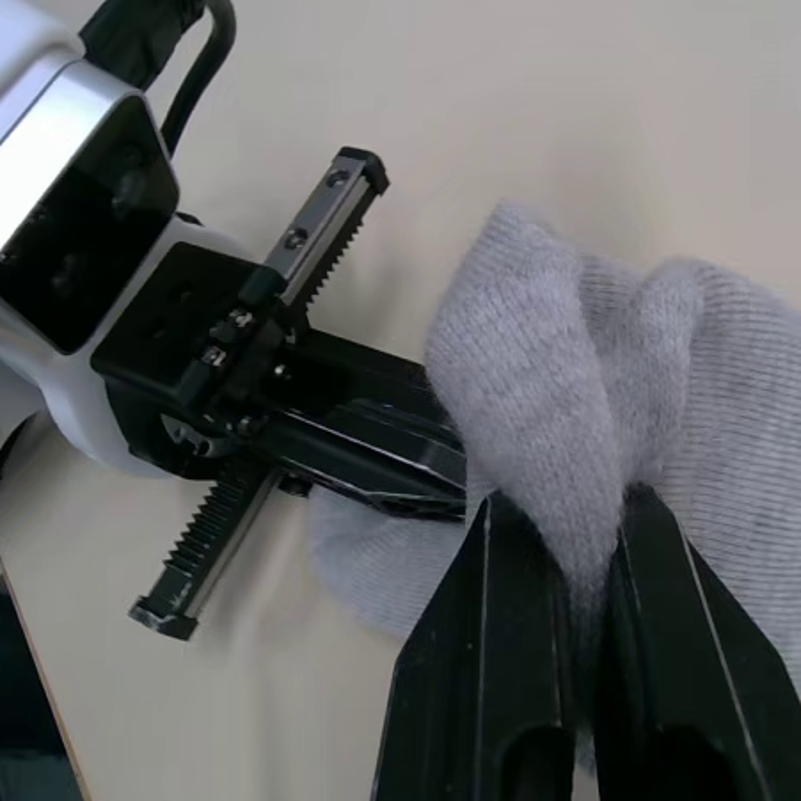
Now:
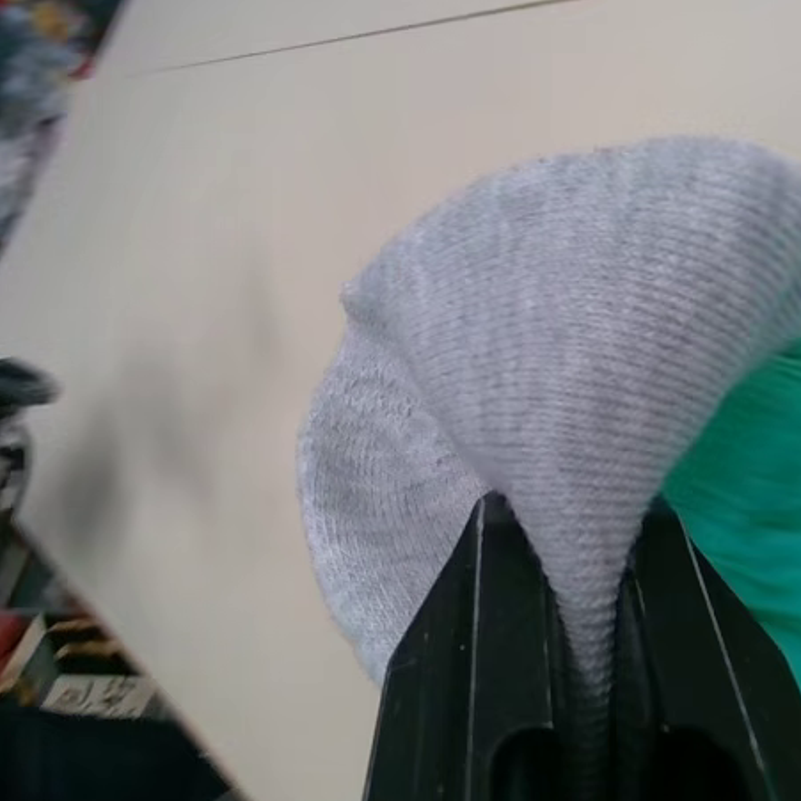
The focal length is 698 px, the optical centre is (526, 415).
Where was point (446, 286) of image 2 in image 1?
moved
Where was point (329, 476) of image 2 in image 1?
moved
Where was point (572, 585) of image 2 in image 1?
moved
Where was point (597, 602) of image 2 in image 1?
moved
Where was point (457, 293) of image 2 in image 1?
moved
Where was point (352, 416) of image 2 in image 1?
moved
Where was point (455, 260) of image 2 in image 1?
moved
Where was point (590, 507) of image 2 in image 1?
moved
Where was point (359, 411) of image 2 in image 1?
moved
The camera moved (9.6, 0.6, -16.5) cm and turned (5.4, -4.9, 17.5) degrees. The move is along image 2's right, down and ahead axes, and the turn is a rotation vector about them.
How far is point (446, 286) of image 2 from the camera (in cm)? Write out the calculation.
Same point in image 1: it moved, so can't triangulate
Depth by eye ≈ 8.1 cm
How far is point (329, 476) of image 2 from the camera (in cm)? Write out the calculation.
Same point in image 1: it moved, so can't triangulate
Depth by eye ≈ 12.1 cm
